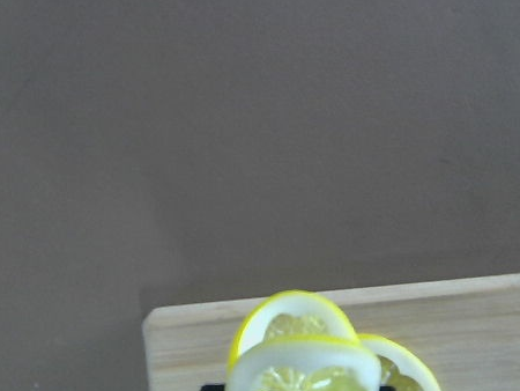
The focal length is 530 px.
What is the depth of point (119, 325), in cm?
23.1
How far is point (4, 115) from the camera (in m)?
0.239
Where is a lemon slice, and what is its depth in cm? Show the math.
Pixel: (291, 369)
Edges: (232, 369), (379, 369)
Apparent size = 379 - 232 = 147 px
Real size: about 3.6 cm
Distance from the camera = focal length * real size / apparent size = 530 * 3.6 / 147 = 13.0 cm
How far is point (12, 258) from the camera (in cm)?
23.6
